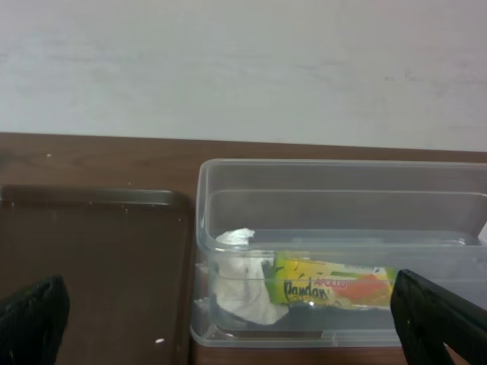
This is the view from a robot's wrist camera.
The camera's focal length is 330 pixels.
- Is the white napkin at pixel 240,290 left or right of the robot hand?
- Right
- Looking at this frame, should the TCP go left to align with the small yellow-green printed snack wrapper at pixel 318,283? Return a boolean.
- False
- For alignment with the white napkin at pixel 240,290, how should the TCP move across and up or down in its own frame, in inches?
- Right 0.5 in; down 5.0 in
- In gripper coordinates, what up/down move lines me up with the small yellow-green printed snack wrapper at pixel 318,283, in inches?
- Down 5.4 in
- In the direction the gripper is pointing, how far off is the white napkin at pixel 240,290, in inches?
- Roughly 5.5 in
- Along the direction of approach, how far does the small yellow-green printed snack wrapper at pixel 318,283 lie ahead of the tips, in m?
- Roughly 0.163 m
